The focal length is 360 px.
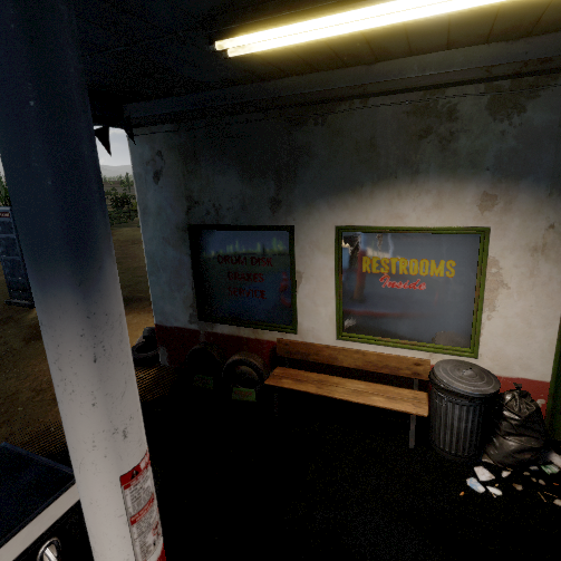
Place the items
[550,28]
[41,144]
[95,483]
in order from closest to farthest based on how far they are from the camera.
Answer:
[41,144], [95,483], [550,28]

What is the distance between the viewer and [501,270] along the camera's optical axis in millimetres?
3967

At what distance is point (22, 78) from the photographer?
994 millimetres

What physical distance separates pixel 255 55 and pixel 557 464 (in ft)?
17.4

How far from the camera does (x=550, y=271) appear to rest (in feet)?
12.4

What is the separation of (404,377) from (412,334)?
24.3 inches

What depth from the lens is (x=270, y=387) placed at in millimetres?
5648

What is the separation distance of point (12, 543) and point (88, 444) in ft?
2.50

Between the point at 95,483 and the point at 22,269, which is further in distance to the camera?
the point at 22,269

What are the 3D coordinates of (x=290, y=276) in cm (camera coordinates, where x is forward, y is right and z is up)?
(502, 14, 7)

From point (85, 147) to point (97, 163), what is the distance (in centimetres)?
7

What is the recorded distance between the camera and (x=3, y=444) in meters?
2.15

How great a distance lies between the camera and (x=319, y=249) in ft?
15.5

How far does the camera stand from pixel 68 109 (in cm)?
107

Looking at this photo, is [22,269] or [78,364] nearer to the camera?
[78,364]

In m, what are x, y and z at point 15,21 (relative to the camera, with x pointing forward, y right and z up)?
(0.96, -0.73, 0.71)

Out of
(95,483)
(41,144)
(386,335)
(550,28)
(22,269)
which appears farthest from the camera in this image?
(22,269)

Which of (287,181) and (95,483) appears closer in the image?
(95,483)

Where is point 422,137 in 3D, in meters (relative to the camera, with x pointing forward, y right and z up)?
(3.89, 1.57, 1.58)

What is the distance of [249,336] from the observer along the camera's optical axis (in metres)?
5.59

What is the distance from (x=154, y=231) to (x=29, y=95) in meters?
4.94

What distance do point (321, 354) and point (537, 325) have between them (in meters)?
2.54

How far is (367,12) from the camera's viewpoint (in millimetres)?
2065
